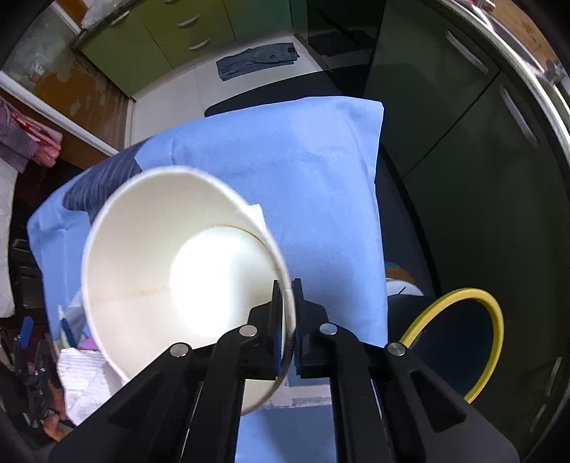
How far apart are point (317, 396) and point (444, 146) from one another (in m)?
0.672

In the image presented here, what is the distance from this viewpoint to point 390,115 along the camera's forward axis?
673mm

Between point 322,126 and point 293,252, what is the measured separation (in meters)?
0.103

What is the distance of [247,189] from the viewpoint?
0.526 feet

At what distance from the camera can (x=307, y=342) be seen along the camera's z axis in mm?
73

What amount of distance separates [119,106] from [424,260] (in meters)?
2.009

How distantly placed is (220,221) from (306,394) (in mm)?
152

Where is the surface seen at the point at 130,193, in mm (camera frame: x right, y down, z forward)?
(-90, -25, 105)

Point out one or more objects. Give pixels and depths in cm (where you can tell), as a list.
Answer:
- yellow-rimmed dark bin [460,331]
- white-lined paper cup [185,270]: 16.1 cm

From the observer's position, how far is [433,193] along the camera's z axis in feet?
2.041

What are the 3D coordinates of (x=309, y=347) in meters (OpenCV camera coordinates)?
(0.009, 0.040, 0.071)

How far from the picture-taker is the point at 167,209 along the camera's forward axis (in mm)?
129

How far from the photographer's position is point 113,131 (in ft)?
3.120

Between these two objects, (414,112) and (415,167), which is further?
(415,167)

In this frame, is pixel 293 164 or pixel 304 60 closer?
pixel 293 164

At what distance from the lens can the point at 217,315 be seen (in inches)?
6.19

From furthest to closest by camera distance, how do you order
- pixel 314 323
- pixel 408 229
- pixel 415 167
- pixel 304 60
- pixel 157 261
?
pixel 304 60 → pixel 408 229 → pixel 415 167 → pixel 157 261 → pixel 314 323

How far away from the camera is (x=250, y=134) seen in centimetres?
15.9
